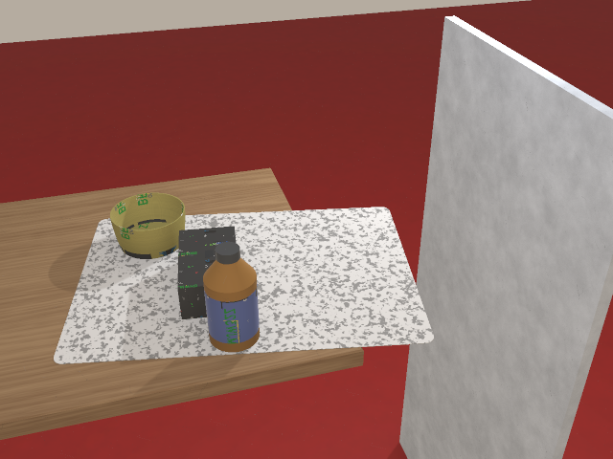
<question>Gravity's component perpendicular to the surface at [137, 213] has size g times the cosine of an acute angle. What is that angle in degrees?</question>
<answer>82</answer>
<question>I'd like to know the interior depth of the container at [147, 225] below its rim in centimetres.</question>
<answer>5.1</answer>
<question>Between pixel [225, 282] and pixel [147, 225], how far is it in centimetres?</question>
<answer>34.8</answer>
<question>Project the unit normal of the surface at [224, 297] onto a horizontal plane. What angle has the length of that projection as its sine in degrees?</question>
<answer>89</answer>
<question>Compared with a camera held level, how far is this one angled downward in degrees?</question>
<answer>33</answer>
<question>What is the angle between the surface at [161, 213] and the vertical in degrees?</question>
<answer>9</answer>
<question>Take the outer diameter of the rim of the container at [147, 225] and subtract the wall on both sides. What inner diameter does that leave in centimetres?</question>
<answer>11.1</answer>
